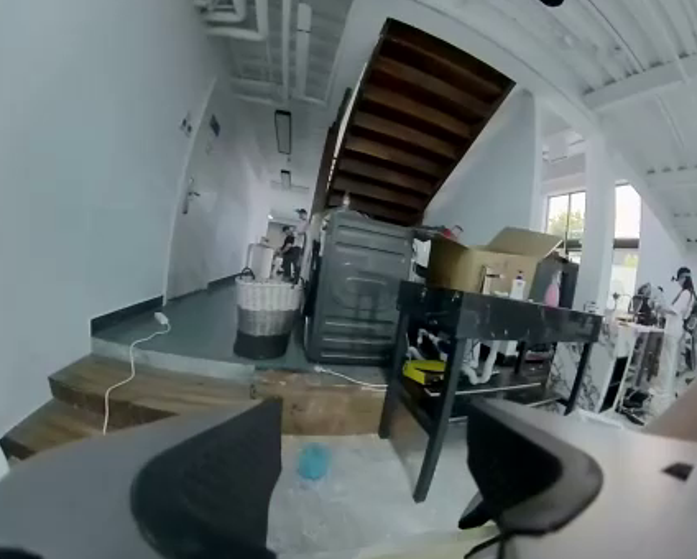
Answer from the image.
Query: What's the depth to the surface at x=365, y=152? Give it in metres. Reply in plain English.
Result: Depth: 2.31 m.
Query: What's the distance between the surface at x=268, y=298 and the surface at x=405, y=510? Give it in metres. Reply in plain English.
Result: Straight line: 1.09 m.
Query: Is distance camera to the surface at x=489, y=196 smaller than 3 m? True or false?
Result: true
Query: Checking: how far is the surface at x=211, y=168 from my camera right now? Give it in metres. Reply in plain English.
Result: Around 2.35 m.
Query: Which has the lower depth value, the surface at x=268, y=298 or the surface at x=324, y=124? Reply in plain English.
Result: It's the surface at x=268, y=298.
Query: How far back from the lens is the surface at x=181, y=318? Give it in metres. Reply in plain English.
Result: That's 1.65 m.
